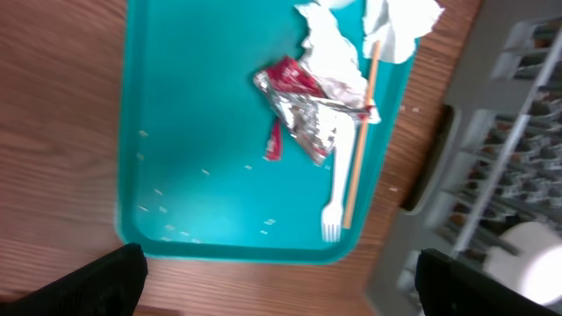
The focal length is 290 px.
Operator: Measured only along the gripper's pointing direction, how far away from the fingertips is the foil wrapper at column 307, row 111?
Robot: Approximately 0.220 m.
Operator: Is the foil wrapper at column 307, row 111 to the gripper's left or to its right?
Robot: Right.
